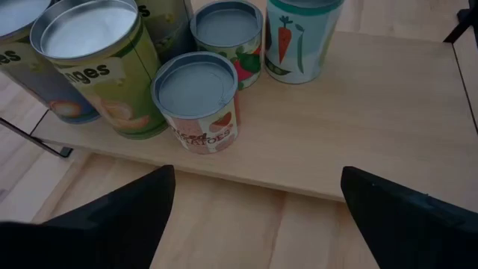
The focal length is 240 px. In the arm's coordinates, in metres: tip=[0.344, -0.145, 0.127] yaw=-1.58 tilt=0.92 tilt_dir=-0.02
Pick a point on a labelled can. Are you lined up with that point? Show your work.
Labelled can: at (195, 84)
Going straight down, the gripper lands at: (251, 236)
Offset right in the image ~ -0.046 m
Offset up in the image ~ 0.091 m
Image right, in the arm's axes = (cos(yaw), sin(yaw)) = (cos(-1.58), sin(-1.58)) = (-0.009, -1.000)
Image up, in the arm's axes = (-sin(yaw), cos(yaw)) = (1.000, -0.009)
Move = offset right * image right + offset up * image up = -0.046 * (-0.009, -1.000) + 0.091 * (1.000, -0.009) = (0.091, 0.045) m
New position = tip + move = (0.344, -0.145) + (0.091, 0.045) = (0.435, -0.100) m
Distance to move = sqrt(0.091**2 + 0.045**2) = 0.102 m
Lined up (within 0.02 m)? 0.102 >= 0.02, so no
